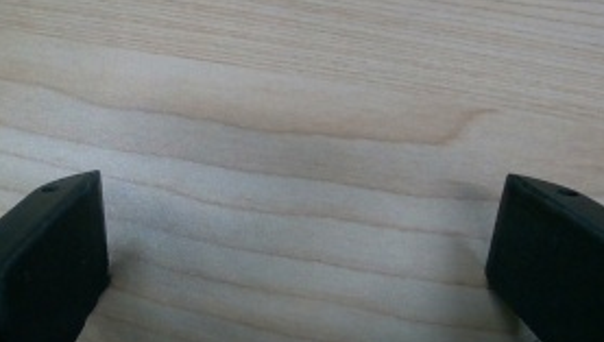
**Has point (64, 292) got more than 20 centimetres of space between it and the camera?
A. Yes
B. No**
B

